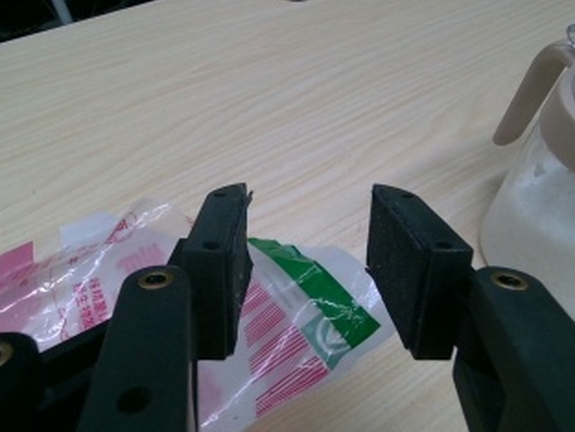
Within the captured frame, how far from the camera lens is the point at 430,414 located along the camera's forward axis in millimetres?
166

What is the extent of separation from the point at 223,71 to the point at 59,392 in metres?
0.320

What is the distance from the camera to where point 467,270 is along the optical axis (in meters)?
0.079

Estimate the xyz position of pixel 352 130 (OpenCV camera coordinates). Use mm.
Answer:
(46, -61, 286)

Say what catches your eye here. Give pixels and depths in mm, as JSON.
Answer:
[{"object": "crumpled bag", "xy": [306, 320], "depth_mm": 137}]

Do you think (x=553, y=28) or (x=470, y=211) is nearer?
(x=470, y=211)

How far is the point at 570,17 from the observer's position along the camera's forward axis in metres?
0.391

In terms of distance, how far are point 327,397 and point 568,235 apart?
11.9 centimetres

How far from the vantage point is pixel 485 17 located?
39.6 cm

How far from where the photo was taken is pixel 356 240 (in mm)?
224

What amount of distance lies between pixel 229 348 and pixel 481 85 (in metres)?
0.315

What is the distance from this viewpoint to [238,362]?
0.429 ft

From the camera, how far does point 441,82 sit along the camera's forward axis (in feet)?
1.062

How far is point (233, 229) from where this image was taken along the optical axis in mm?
87

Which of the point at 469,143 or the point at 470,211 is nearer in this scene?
the point at 470,211

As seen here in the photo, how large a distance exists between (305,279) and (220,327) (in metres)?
0.070

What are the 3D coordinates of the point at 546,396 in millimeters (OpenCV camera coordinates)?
(32, 22, 50)

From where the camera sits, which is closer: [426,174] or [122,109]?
[426,174]
